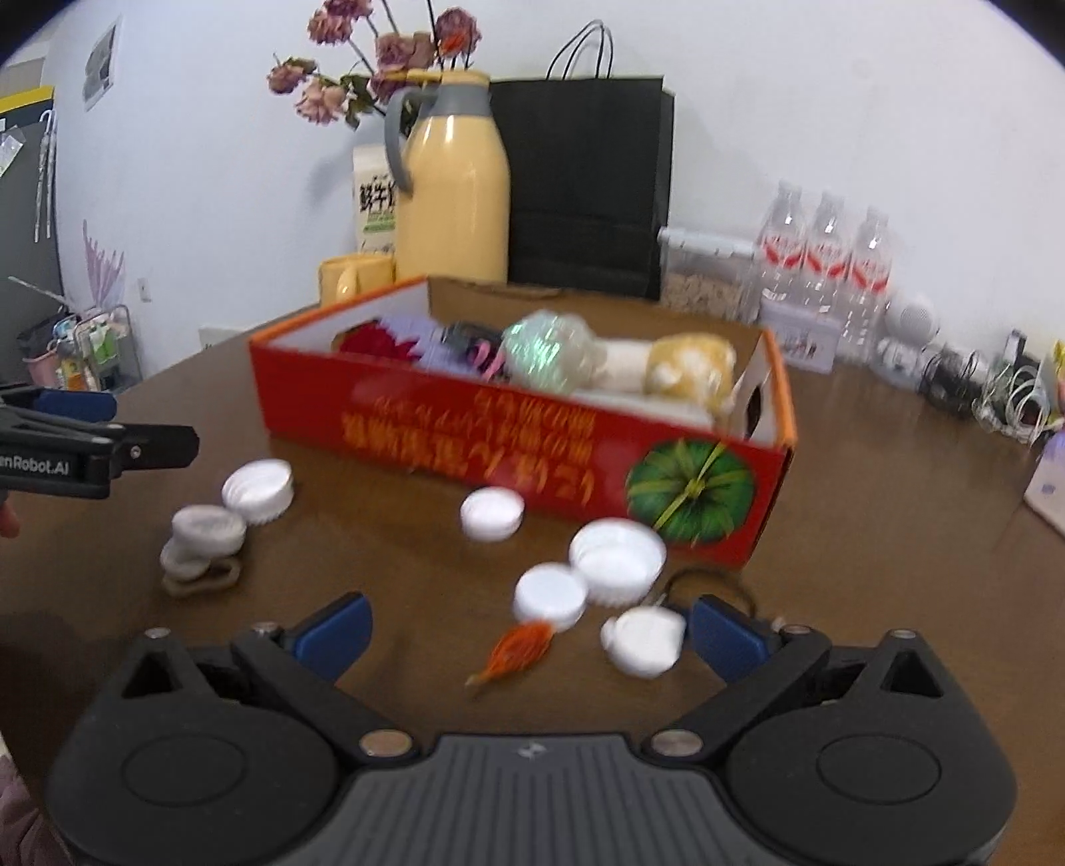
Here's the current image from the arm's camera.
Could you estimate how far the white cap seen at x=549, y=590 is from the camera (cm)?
Depth: 20.4 cm.
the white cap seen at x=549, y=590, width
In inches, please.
Somewhere near 1.2 in.
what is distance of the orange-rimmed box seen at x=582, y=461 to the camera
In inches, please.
Looks like 9.1 in.
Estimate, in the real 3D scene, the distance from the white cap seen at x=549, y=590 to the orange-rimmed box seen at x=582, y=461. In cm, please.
6.3 cm
